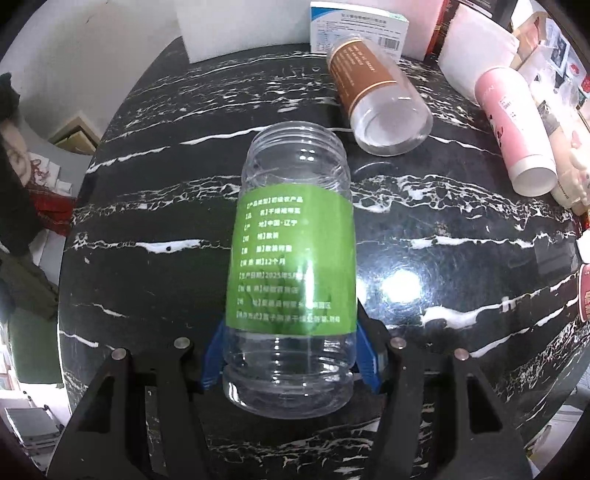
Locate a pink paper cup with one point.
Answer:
[512, 129]

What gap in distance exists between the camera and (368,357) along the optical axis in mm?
75

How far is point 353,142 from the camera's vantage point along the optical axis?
0.557ft

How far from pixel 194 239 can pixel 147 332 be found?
7.8 centimetres

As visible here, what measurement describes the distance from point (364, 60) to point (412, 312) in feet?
0.60

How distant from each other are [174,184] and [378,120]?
16.2 cm

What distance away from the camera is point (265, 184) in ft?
0.30

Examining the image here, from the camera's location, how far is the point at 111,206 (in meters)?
0.17

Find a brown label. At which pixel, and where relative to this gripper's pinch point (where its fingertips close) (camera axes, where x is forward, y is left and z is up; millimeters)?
[360,72], offset (-5, -50, 153)

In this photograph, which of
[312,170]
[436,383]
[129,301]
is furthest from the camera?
[129,301]

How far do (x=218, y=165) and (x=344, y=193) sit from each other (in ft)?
0.38

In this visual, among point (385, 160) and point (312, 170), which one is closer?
point (312, 170)

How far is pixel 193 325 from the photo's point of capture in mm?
130

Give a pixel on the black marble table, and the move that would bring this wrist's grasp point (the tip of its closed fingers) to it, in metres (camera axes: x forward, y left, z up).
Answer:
(147, 221), offset (0.027, 0.116, 0.047)

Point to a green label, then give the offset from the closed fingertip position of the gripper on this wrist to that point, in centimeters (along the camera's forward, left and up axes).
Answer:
(292, 258), offset (-5.1, -0.1, 2.7)

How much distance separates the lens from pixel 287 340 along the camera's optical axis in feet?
0.24

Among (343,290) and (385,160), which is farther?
(385,160)

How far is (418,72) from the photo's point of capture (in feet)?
0.70

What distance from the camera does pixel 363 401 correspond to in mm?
108

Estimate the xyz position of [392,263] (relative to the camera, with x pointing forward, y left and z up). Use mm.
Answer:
(136, -66, -17)

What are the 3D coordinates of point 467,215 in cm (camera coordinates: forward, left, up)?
(14.3, -14.4, 1.7)
